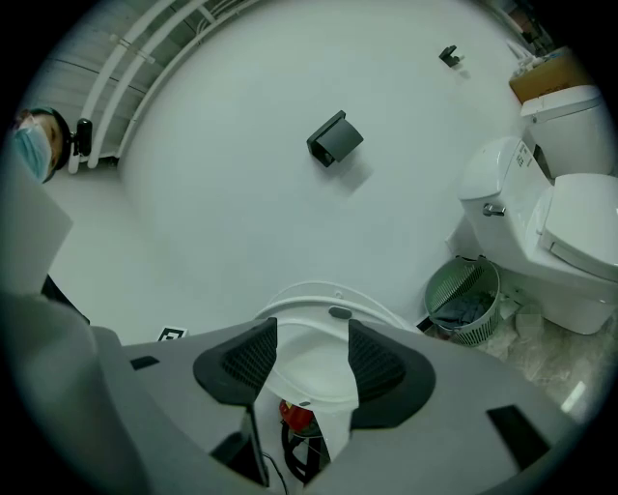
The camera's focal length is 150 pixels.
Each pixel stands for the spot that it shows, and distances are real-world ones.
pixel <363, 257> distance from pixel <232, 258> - 63.1 centimeters
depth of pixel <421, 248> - 58.2 centimeters
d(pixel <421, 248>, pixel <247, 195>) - 83.2 centimeters
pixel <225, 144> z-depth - 56.0 centimeters
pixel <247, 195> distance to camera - 60.8 centimeters
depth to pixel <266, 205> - 61.0 centimeters
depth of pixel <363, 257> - 61.7 centimeters
